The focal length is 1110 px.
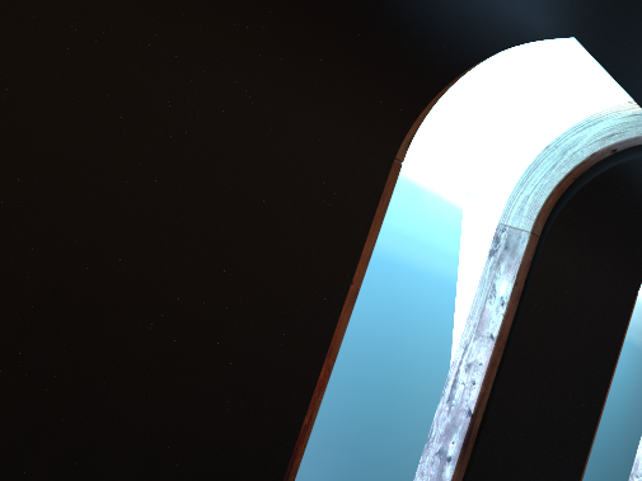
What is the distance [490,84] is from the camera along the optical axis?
232 inches

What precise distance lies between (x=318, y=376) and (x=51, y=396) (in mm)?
1166

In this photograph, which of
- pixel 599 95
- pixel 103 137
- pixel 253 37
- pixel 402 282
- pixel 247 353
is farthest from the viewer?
pixel 402 282

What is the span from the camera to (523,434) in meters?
5.52

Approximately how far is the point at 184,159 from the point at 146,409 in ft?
2.33

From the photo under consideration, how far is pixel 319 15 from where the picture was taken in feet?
10.6

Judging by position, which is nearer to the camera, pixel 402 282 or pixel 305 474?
pixel 305 474

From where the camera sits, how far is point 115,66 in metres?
2.78

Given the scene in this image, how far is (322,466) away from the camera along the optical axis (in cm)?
579

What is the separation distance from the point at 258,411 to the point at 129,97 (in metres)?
1.25

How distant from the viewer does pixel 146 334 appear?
3144 millimetres

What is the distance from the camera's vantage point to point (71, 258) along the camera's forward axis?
2.85 metres

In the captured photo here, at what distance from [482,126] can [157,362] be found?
3913 millimetres

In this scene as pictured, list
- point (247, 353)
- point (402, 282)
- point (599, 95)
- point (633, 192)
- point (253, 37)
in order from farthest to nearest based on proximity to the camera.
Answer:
point (402, 282)
point (599, 95)
point (633, 192)
point (247, 353)
point (253, 37)

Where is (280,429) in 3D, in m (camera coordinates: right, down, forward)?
(-0.13, 0.62, 3.79)

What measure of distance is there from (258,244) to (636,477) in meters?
5.30

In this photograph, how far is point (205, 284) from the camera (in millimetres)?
3280

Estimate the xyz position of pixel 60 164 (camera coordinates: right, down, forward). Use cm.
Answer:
(-62, -19, 273)

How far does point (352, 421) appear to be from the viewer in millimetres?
6044

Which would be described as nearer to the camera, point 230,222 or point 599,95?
point 230,222

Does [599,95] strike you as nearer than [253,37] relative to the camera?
No

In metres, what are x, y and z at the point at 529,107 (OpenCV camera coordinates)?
(1.18, -0.75, 6.21)

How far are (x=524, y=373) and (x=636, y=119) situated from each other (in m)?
1.33
